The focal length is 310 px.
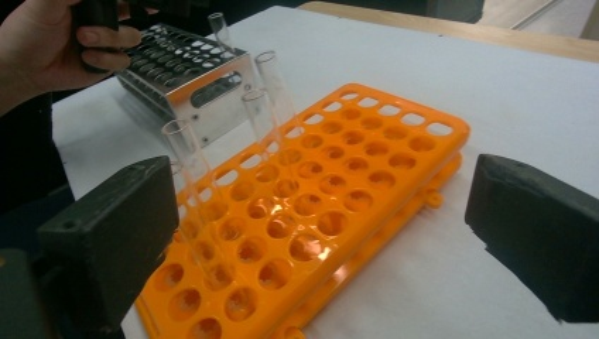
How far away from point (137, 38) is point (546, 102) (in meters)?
0.409

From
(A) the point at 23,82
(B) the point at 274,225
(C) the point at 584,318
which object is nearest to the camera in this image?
(C) the point at 584,318

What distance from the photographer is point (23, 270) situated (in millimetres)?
52

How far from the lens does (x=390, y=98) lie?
10.39 inches

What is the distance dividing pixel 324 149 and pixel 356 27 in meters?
0.372

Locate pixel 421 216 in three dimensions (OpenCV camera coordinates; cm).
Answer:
(9.2, 3.6, 23.1)

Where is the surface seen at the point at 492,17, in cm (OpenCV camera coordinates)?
(129.5, -101.7, 204.1)

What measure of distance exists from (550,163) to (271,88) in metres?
0.229

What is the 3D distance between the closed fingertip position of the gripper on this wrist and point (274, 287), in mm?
81

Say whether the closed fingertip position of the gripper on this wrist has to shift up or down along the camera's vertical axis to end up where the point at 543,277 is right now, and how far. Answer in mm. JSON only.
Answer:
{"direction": "down", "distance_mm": 18}

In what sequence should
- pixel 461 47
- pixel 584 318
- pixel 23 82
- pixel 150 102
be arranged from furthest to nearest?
pixel 461 47
pixel 150 102
pixel 23 82
pixel 584 318

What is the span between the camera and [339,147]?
23.1 cm

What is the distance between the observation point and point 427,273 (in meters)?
0.199

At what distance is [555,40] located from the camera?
413 millimetres

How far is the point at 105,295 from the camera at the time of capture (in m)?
0.061

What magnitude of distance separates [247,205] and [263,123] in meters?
0.058

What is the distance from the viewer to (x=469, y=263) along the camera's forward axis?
199mm

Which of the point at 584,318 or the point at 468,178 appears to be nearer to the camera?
the point at 584,318

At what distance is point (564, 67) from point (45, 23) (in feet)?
1.682

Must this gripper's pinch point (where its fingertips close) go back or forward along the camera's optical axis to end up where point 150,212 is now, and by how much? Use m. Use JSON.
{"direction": "back", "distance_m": 0.037}

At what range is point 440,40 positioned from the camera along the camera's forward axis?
0.431 metres

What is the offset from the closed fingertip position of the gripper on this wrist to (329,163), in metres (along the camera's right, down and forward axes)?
(0.013, -0.011, 0.108)

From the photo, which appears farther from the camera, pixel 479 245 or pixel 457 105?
pixel 457 105

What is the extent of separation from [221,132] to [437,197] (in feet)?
0.781

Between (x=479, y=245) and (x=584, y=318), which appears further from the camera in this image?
(x=479, y=245)

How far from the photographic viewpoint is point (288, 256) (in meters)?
0.171

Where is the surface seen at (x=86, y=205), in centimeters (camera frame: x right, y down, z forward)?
(-4.4, 0.7, 6.3)
